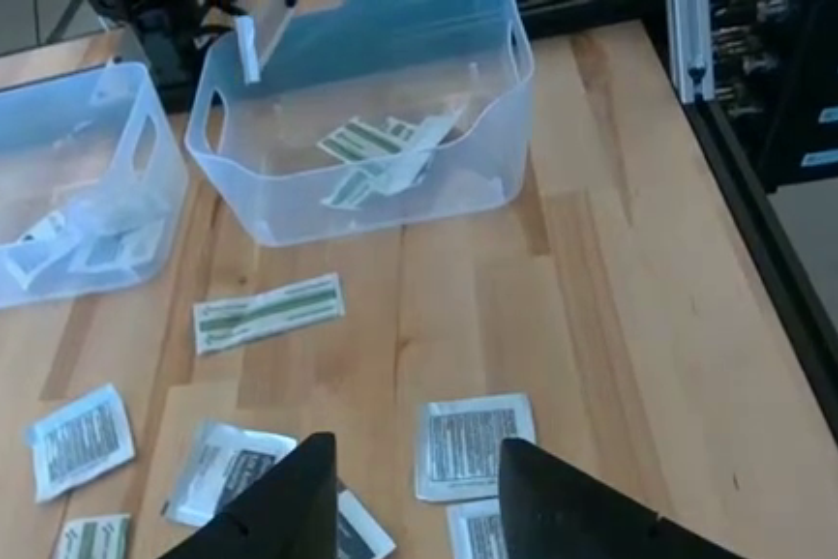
1. Which half of the picture would contain the green strip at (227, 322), right or left, after a flip that keeps the top and bottom edges where they are?
right
2. If you faced the camera, which of your ears, right or left, would be farther from the green strip?
left
